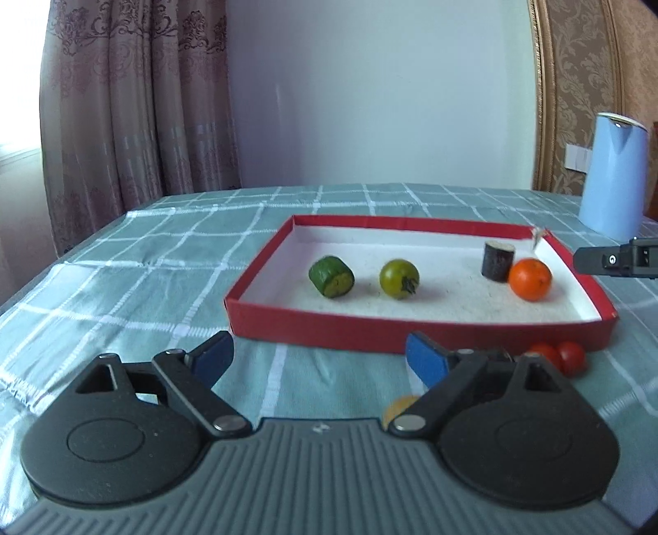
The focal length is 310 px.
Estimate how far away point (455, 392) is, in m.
0.070
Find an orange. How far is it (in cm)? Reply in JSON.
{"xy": [530, 278], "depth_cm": 23.1}
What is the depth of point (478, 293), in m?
0.259
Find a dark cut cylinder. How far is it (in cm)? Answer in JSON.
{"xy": [497, 261], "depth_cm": 26.8}
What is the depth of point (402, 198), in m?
0.547
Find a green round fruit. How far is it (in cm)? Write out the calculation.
Position in the image: (399, 278)
Endpoints: (381, 269), (416, 288)
Size in pixels = √((416 − 381)² + (288 − 269)²) = 40 px
Physical size ≈ 3.3 cm
Depth = focal length × physical size / size in pixels = 310 × 3.3 / 40 = 25.6 cm
